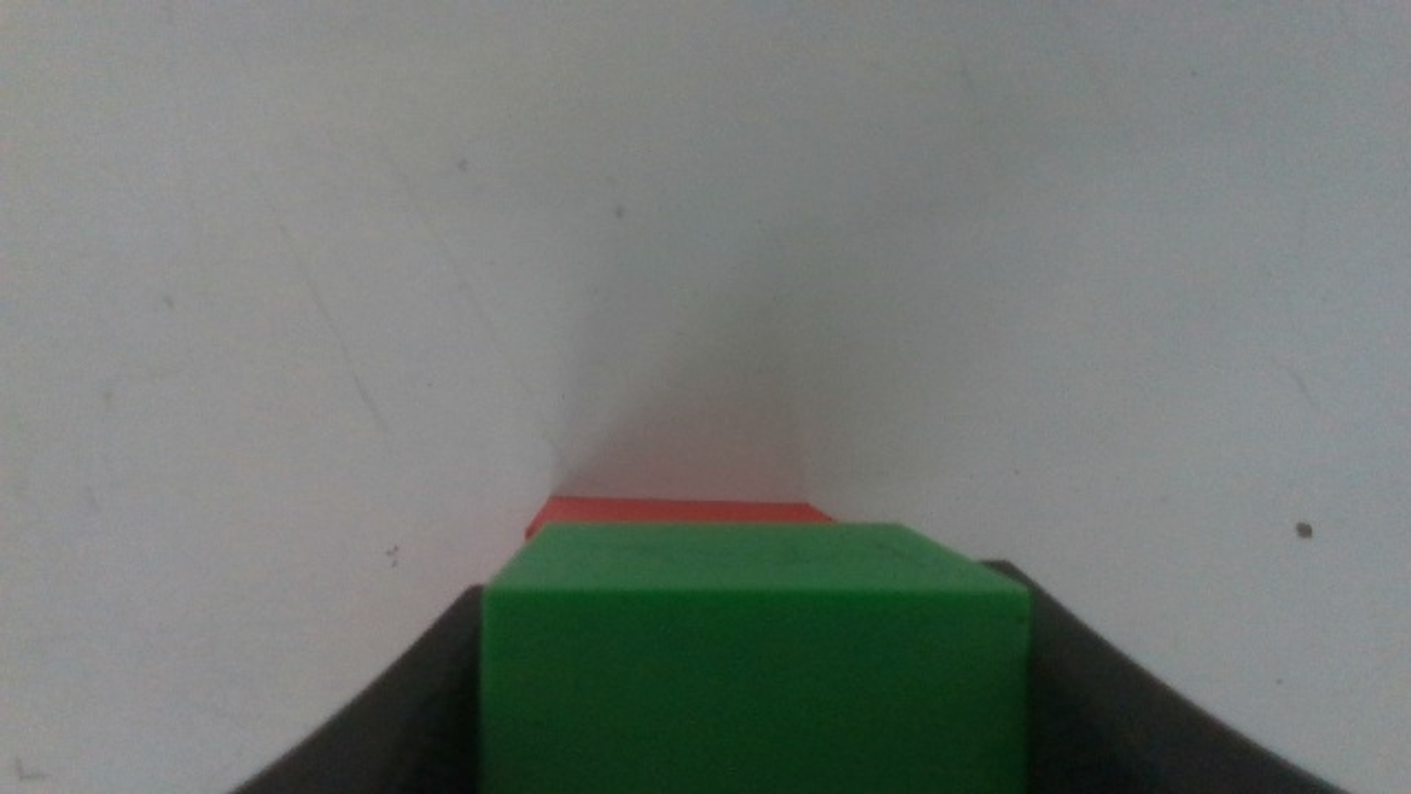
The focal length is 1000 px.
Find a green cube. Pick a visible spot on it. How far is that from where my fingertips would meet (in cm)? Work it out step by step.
Where the fingertips would meet: pixel (738, 657), depth ≈ 11.9 cm
Green cube: pixel (741, 658), depth ≈ 9.7 cm
Forward = object depth − fingertip depth = 9.7 − 11.9 = -2.2 cm
Right of the fingertips ≈ 0.0 cm
Down from the fingertips ≈ -0.6 cm
Total distance = √(forward² + right² + down²) = √((-2.2)² + 0.0² + (-0.6)²) = 2.3 cm
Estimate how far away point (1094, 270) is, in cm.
19.9
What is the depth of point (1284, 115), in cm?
20.3
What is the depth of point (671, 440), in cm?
18.6
